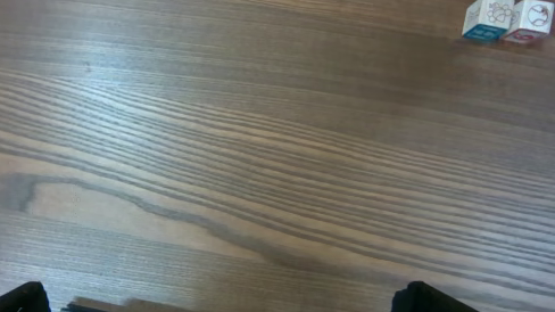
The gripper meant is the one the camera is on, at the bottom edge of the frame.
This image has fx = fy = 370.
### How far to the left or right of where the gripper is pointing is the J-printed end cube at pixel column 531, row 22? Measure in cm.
29.3 right

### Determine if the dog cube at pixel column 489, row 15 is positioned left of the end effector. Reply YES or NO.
NO

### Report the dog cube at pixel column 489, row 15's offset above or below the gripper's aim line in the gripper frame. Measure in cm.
5.2 up

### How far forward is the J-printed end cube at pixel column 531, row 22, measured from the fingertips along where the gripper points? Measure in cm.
31.0

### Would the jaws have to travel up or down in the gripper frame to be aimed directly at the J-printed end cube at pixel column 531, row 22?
up

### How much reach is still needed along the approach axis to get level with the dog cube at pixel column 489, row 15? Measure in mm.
317

